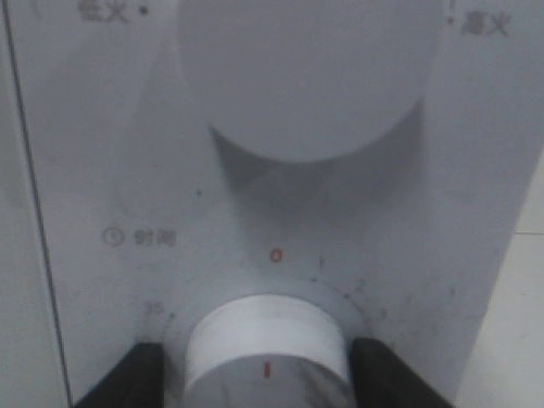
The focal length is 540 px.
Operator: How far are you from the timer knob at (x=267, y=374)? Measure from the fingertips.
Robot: roughly 1.6 cm
